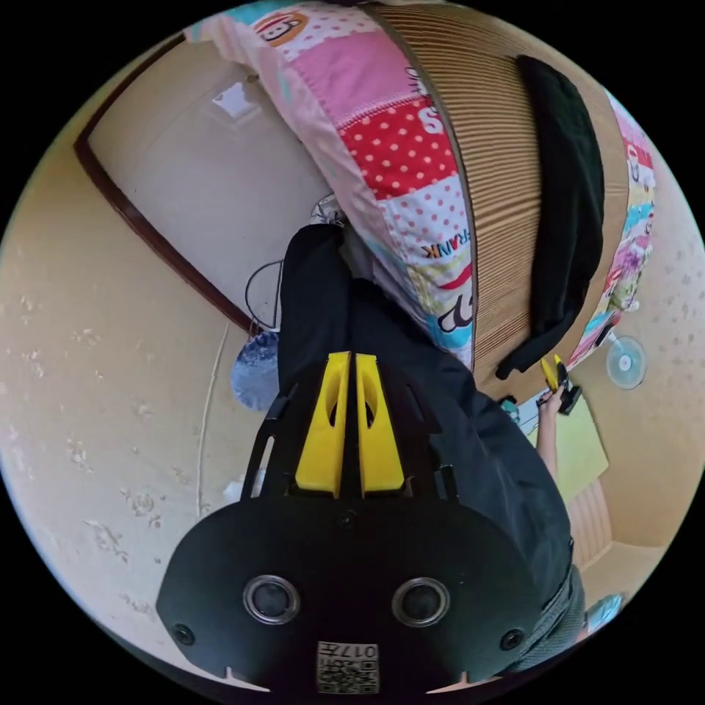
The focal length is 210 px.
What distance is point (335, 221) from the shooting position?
0.587 metres

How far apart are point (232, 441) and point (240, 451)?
0.039m

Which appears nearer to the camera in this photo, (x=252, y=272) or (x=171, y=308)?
(x=171, y=308)

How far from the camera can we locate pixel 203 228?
21.46 inches

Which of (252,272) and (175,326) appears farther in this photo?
(252,272)

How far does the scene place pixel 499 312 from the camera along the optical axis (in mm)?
368

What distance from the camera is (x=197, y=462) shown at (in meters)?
0.409

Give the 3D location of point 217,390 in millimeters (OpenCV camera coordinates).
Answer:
(-445, 100, 587)

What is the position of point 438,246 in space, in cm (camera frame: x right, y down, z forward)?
(10.8, -14.4, 23.0)

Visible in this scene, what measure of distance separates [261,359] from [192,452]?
12.64 inches

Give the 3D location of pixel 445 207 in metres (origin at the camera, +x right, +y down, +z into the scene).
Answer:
(0.107, -0.178, 0.191)

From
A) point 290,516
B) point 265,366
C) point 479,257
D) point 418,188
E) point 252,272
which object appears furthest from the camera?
point 252,272

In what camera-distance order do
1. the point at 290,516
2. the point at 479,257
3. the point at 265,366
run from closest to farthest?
the point at 290,516 < the point at 479,257 < the point at 265,366

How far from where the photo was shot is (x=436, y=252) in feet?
0.778

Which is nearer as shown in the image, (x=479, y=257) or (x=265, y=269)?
(x=479, y=257)

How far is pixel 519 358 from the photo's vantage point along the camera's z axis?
51.7 centimetres

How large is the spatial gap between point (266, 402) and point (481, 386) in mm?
722

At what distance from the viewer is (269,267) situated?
2.432 ft

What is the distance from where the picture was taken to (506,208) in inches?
7.76

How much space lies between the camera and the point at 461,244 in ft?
0.761

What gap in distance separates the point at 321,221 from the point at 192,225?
19.41 inches

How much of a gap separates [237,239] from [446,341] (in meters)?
0.777

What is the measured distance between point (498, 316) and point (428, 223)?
293 mm
